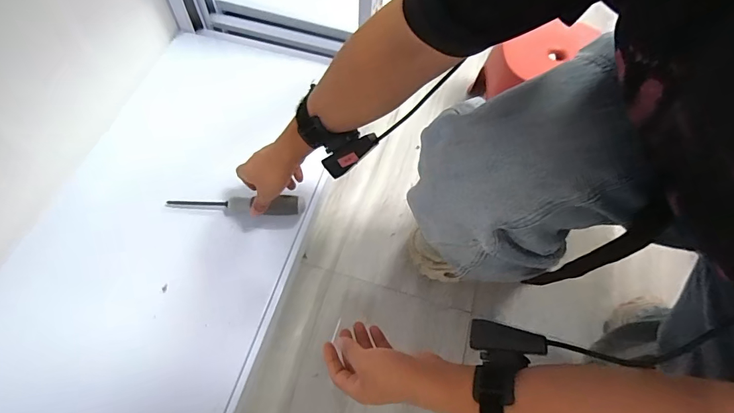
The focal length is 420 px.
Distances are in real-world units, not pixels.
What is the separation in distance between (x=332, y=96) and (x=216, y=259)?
0.32 m

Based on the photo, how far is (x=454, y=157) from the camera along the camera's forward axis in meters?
0.37

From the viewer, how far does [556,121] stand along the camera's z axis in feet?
1.17

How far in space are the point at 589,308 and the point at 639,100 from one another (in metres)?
0.54

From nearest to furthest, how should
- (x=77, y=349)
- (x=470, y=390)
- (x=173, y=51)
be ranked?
1. (x=470, y=390)
2. (x=77, y=349)
3. (x=173, y=51)

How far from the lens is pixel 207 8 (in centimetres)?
85.9

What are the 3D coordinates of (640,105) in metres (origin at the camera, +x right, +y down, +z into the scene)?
(0.185, -0.068, 0.284)

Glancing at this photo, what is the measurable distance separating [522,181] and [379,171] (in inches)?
20.31

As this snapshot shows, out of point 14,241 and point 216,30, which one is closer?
point 14,241

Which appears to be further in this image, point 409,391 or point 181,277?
point 181,277

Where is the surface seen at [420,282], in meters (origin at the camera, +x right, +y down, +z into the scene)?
(0.097, 0.137, 0.748)

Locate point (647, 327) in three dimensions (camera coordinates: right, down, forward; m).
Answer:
(0.393, 0.170, 0.586)

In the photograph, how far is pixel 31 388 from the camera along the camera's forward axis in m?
0.54

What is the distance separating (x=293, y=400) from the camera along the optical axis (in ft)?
2.14

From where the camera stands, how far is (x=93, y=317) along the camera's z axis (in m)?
0.57

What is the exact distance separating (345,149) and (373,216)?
1.094 ft

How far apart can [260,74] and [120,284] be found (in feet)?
1.52

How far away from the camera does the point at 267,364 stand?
0.68 m

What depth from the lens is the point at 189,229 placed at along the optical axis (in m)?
0.63

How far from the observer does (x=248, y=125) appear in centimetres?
82.2

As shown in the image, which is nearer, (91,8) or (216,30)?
(91,8)

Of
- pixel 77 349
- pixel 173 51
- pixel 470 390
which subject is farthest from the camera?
pixel 173 51

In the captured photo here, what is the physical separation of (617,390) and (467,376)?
0.12 meters
